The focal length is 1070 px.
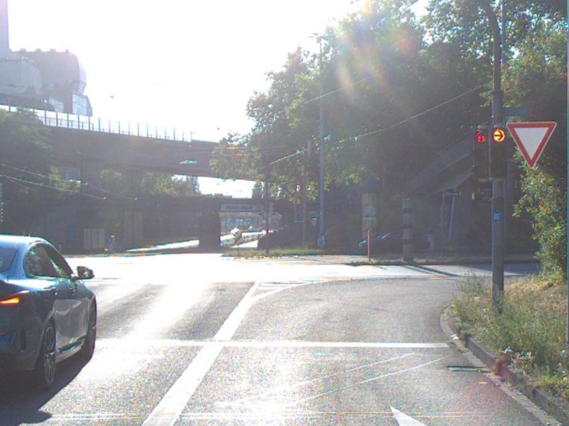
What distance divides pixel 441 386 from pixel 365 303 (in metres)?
11.7

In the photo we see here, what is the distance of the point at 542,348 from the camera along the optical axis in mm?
11577

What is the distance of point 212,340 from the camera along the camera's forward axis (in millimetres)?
15116

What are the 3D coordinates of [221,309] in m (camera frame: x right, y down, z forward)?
(-1.20, 1.78, 20.89)

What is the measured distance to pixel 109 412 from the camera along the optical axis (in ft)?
30.5

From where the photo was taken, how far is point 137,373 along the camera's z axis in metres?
11.9

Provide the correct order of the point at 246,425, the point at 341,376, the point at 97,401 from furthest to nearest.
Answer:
the point at 341,376 > the point at 97,401 > the point at 246,425

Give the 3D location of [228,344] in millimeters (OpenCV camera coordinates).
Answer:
(-750, 1714, 14709)

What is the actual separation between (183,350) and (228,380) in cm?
287

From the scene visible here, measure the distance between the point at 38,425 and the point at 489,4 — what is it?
11.5 metres

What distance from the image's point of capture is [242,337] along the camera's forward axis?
51.2ft

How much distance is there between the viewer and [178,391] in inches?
410

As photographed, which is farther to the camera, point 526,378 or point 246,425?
point 526,378

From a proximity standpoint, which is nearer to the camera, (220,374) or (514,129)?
(220,374)

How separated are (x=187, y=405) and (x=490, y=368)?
4342 millimetres

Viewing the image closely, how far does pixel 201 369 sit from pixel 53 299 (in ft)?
6.70

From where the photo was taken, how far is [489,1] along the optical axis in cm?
1792

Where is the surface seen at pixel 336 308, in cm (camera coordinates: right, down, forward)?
(101, 179, 2095)

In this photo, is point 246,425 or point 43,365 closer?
point 246,425

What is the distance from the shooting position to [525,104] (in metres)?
21.0

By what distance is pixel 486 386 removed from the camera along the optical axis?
10.6 metres

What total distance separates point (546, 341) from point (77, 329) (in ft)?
17.0

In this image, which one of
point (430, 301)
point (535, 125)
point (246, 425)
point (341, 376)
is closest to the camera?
point (246, 425)
